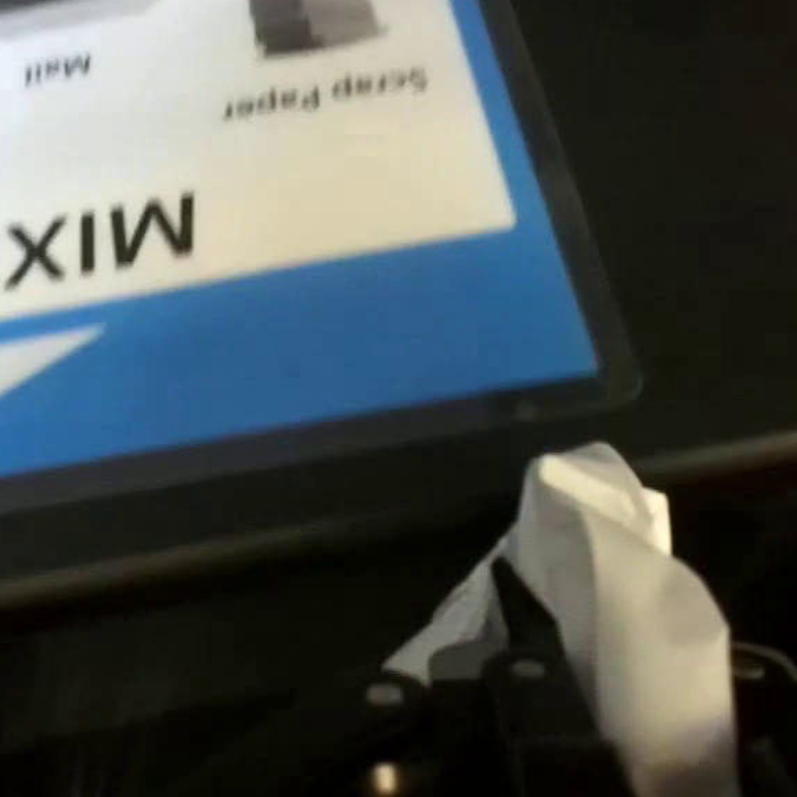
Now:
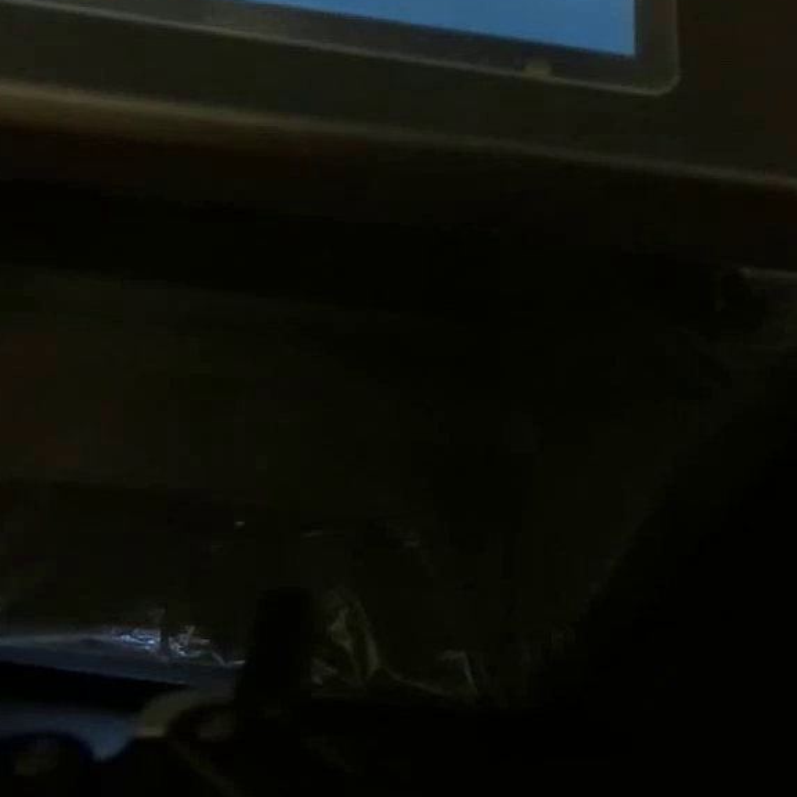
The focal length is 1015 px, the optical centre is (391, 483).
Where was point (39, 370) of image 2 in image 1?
[117, 616]
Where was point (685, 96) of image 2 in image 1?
[654, 392]
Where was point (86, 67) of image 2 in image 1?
[165, 536]
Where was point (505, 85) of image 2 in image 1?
[504, 435]
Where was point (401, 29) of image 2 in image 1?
[404, 412]
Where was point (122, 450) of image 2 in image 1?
[212, 664]
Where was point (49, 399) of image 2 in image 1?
[133, 639]
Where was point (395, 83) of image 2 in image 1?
[414, 465]
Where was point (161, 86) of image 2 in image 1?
[229, 533]
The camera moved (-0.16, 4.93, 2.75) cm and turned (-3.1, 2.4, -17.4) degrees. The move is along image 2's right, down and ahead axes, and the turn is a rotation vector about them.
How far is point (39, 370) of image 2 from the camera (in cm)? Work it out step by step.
Same point in image 1: (117, 616)
Lens distortion: small
Without the rotation = (117, 616) rotated by (3.1, -2.4, 17.4) degrees = (53, 468)
Parallax in y = 468 − 370 = 98 px
Pixels from centre = 468 − 483 = -15 px
Depth = (focal length × move down − pixels from centre × move ahead) ÷ parallax = (1015 × 4.93 − (-15) × 2.75) ÷ 98 = (5003.95 − (-41.25)) ÷ 98 = 5045.2 ÷ 98 = 51.5 cm
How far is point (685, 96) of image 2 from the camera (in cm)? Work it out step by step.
Same point in image 1: (654, 392)
Lens distortion: small
Without the rotation = (654, 392) rotated by (3.1, -2.4, 17.4) degrees = (634, 415)
Parallax in y = 415 − 96 = 319 px
Pixels from centre = 415 − 483 = -68 px
Depth = (focal length × move down − pixels from centre × move ahead) ÷ parallax = (1015 × 4.93 − (-68) × 2.75) ÷ 319 = (5003.95 − (-187)) ÷ 319 = 5190.95 ÷ 319 = 16.3 cm
